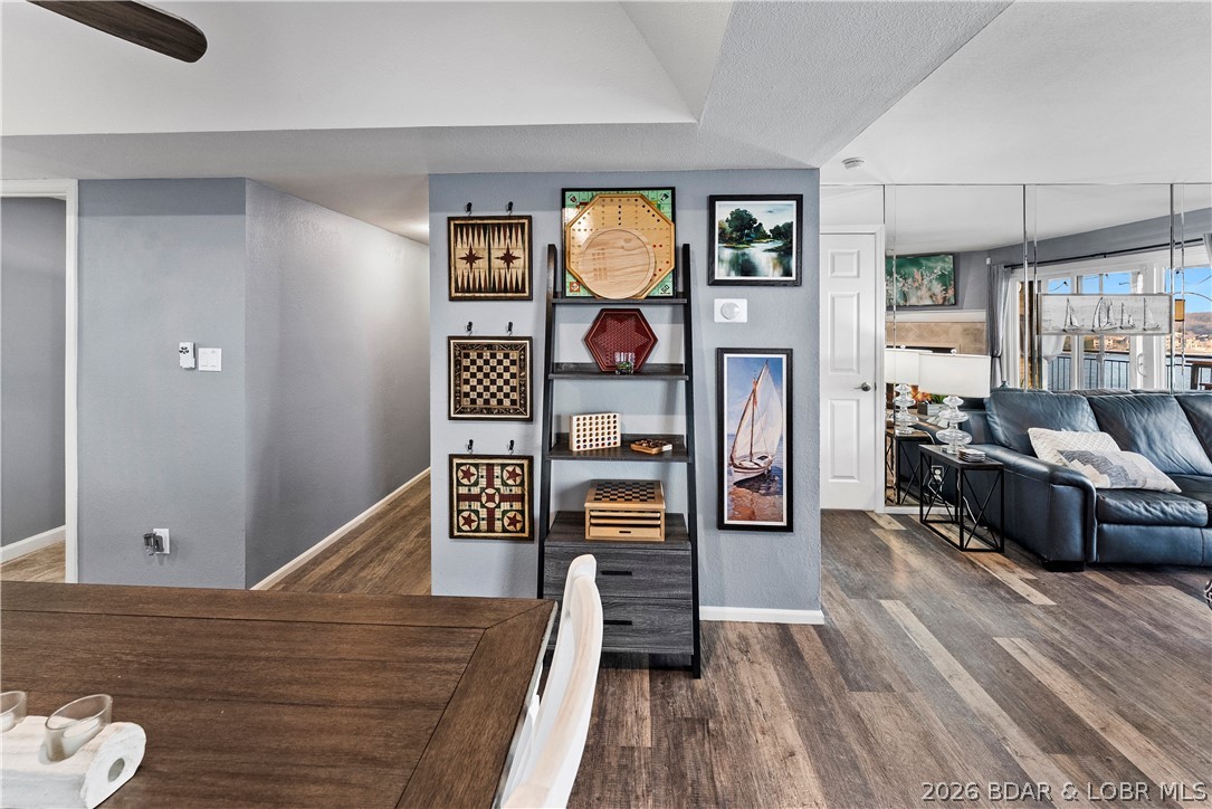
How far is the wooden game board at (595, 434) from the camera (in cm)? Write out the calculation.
Endpoints: (569, 432), (621, 432)
True span ≈ 23.6 cm
Apparent span = 621 − 569 = 52 px
Focal length ≈ 470 px
Depth = focal length × true span ÷ apparent span = 470 × 23.6 ÷ 52 = 213.3 cm
